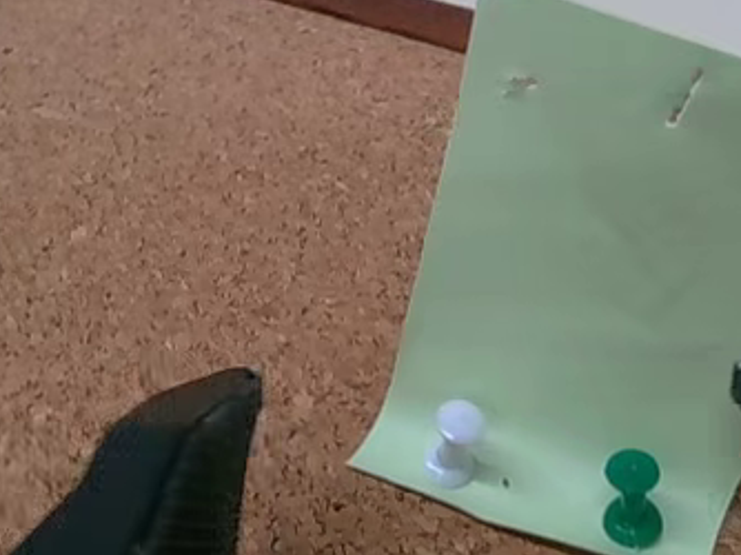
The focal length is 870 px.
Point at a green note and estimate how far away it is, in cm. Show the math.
Pixel: (644, 318)
Endpoints: (557, 542), (710, 48)
Size in pixels = sqrt((710 - 557)^2 + (542 - 48)^2) = 517 px
Real size ≈ 6.6 cm
Depth = focal length * real size / size in pixels = 870 * 6.6 / 517 = 11.1 cm
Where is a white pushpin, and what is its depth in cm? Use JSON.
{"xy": [455, 438], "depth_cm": 11.7}
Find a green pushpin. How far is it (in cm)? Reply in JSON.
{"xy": [635, 498], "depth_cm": 11.3}
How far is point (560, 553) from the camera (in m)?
0.117
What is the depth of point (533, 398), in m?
0.126
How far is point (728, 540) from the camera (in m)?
0.117
